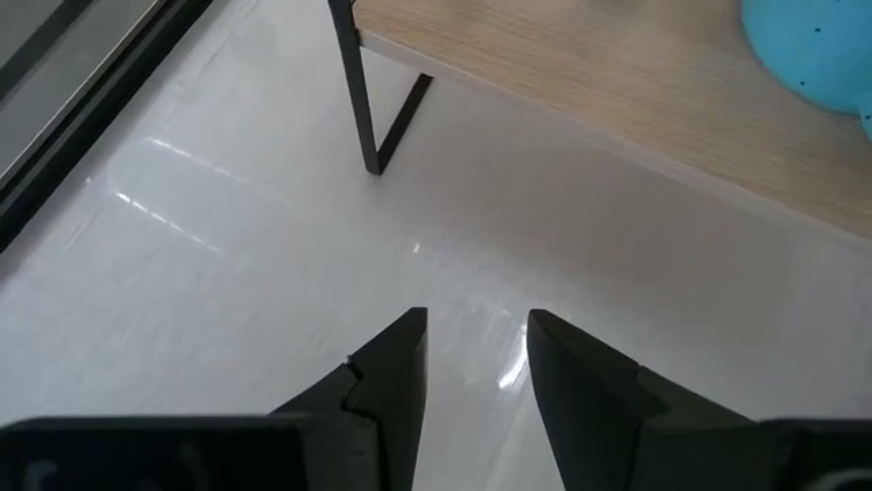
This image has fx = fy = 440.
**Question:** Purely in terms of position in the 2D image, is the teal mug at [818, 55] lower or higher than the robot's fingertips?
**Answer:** Higher.

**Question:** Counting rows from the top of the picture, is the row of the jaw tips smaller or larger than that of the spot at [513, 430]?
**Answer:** Smaller.

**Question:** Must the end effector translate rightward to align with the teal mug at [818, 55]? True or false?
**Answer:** True.

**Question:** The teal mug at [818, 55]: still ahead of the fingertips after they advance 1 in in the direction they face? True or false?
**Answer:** True.

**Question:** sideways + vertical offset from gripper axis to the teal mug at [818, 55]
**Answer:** Right by 5.5 in, then up by 2.7 in.

